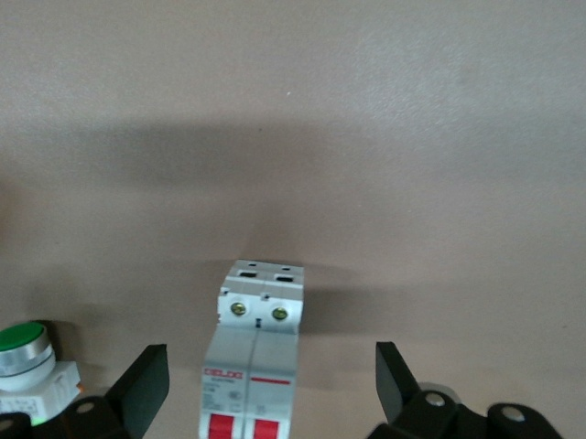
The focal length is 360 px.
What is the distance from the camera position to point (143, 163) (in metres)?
0.181

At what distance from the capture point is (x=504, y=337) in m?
0.199

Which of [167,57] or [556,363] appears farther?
[556,363]

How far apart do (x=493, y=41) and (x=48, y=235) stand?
0.245 meters

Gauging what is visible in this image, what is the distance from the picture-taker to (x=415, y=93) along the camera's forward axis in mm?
166

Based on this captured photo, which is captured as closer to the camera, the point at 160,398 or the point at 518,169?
the point at 160,398

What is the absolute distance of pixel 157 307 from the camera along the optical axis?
0.668ft

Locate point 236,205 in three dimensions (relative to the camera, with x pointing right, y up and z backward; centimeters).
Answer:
(-3.0, 0.8, -18.5)

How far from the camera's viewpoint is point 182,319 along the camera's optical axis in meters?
0.205

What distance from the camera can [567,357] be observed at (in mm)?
201

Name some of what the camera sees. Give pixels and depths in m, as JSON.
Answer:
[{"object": "circuit breaker", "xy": [255, 357], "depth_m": 0.146}]

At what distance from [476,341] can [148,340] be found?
191mm

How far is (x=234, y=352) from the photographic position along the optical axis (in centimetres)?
14.7

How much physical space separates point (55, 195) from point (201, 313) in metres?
0.101

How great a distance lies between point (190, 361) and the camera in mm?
213

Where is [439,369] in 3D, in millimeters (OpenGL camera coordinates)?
(85, -88, -207)
